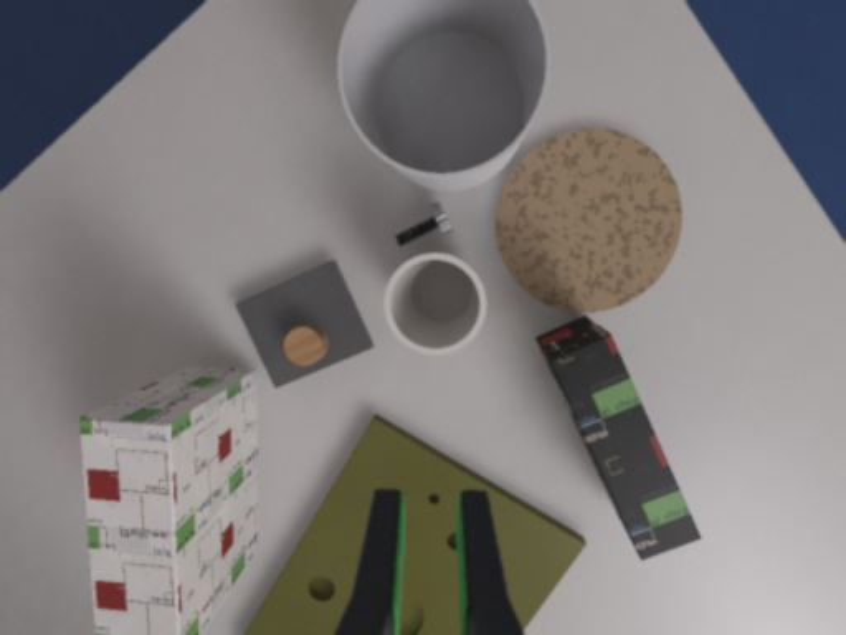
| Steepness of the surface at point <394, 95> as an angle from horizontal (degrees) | 0 |
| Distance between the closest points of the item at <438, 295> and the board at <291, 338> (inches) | 1 |
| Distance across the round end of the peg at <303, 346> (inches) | 1 |
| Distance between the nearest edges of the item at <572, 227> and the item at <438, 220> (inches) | 1 |
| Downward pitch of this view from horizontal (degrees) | 80 |
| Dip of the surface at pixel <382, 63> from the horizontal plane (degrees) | 88 |
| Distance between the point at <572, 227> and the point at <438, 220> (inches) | 3 |
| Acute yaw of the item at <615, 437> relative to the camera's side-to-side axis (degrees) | 64 |
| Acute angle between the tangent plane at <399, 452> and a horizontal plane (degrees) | 0 |
